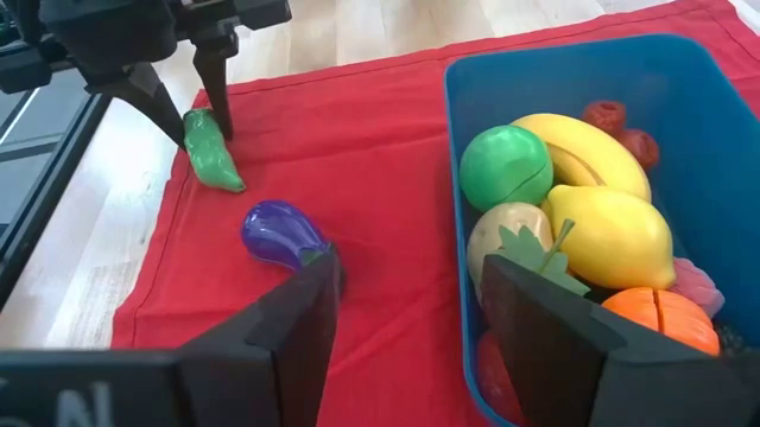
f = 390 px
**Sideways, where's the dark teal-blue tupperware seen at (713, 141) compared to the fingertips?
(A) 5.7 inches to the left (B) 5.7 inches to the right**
B

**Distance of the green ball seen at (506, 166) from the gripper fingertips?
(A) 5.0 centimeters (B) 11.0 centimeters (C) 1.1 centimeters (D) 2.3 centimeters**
B

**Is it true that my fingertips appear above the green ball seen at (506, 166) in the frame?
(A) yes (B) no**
B

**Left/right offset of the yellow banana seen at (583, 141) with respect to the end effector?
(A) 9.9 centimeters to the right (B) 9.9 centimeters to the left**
A

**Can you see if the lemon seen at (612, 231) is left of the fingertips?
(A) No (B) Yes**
A

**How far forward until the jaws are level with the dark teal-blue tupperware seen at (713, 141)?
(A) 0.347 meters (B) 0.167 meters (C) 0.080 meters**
C

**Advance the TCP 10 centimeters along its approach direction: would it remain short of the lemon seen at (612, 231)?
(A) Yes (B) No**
B

